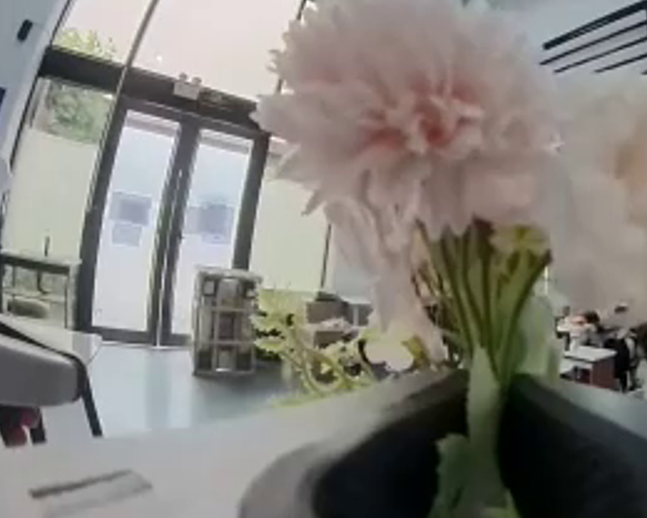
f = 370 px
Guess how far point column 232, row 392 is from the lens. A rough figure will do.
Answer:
Approximately 3.45 m
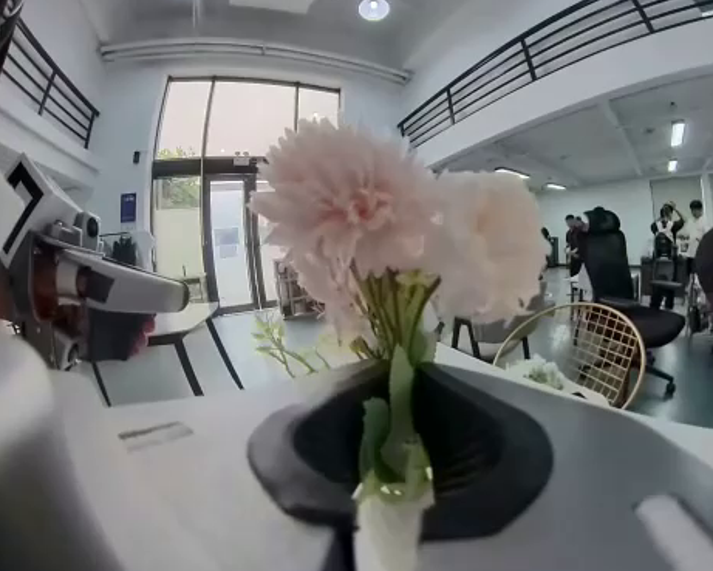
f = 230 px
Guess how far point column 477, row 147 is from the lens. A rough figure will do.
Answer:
Approximately 2.86 m
